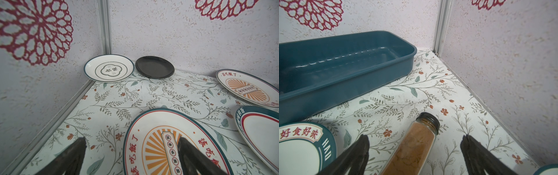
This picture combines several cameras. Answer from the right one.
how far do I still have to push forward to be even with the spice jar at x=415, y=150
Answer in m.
roughly 0.017 m
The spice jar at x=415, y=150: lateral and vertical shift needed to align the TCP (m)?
left: 0.002 m / down: 0.041 m
